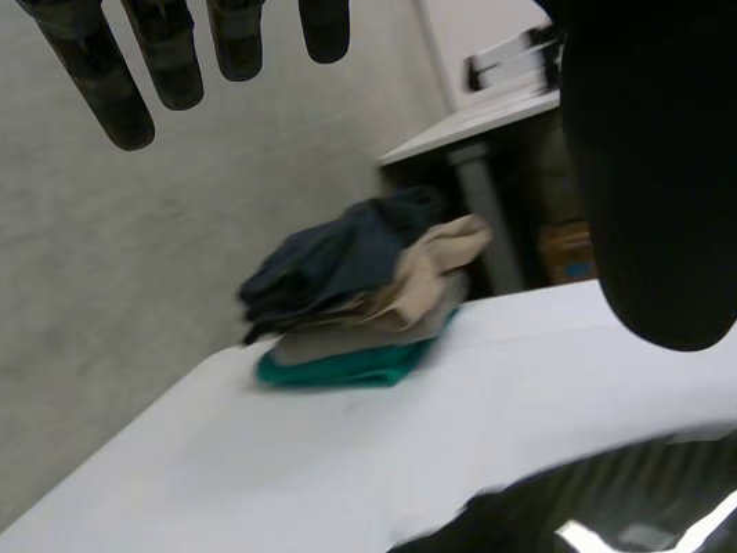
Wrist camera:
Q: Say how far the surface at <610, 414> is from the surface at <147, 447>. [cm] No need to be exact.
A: 54 centimeters
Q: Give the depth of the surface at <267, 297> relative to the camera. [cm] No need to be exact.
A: 63 centimeters
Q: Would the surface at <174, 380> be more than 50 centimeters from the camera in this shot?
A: yes
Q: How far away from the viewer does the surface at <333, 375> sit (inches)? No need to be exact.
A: 25 inches
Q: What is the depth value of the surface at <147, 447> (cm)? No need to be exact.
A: 68 centimeters
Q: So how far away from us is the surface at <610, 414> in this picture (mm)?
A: 436 millimeters
